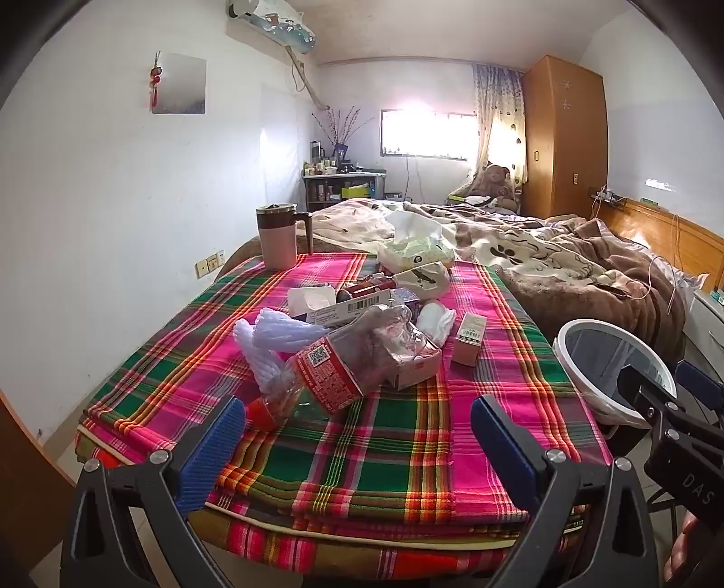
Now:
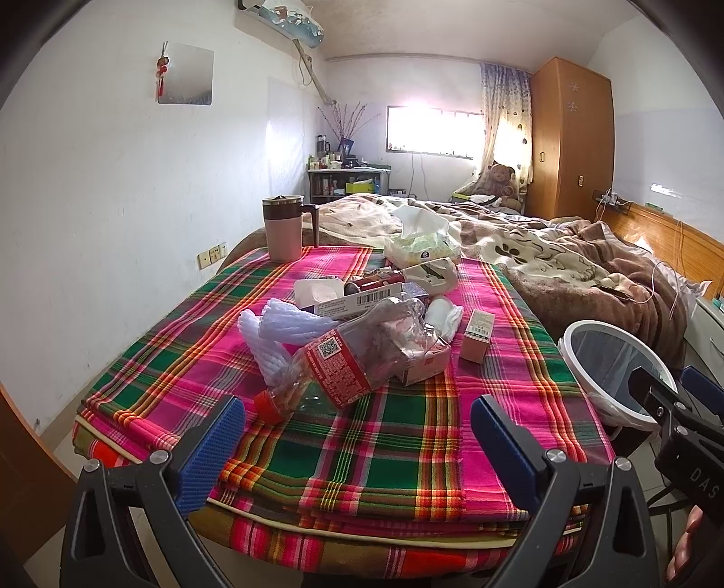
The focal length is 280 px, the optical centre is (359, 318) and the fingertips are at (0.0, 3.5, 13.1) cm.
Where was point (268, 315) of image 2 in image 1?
[261, 325]
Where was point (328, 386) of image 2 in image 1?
[318, 393]
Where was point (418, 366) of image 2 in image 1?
[408, 370]
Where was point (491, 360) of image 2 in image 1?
[483, 362]
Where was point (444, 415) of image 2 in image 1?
[435, 419]
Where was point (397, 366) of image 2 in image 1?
[387, 371]
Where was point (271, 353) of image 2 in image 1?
[265, 361]
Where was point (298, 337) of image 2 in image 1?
[291, 345]
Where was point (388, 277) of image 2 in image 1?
[380, 283]
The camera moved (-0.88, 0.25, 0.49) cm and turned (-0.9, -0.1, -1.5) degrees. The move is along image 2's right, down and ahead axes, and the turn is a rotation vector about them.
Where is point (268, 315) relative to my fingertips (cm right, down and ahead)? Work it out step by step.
Same point in image 1: (261, 325)
Lens distortion: small
Without the rotation = (261, 325) rotated by (0.9, 0.1, 1.5) degrees = (261, 318)
Disparity in x = 261 − 268 = -7 px, too small to triangulate
Estimated depth ≈ 25.2 cm
Right of the camera ≈ -8.5 cm
Down from the camera ≈ -0.2 cm
Offset = (right, down, depth) − fingertips = (-8.5, -0.2, 25.2) − (0.0, 3.5, 13.1) = (-8.5, -3.7, 12.1) cm
Between the fingers? no
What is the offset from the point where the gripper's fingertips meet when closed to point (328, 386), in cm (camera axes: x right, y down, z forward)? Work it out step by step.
Same point in image 1: (318, 393)
Lens distortion: small
Without the rotation = (318, 393) rotated by (0.9, 0.1, 1.5) degrees = (317, 387)
Disparity in x = 317 − 328 = -11 px
Pixels from centre = 317 − 359 = -42 px
Depth = (focal length × move right − pixels from centre × move ahead) ÷ disparity = (280 × (-0.88) − (-42) × 0.49) ÷ (-11) = (-246.4 − (-20.58)) ÷ (-11) = -225.82 ÷ (-11) = 20.5 cm
Right of the camera ≈ -2.3 cm
Down from the camera ≈ 5.2 cm
Offset = (right, down, depth) − fingertips = (-2.3, 5.2, 20.5) − (0.0, 3.5, 13.1) = (-2.3, 1.7, 7.4) cm
Between the fingers? no
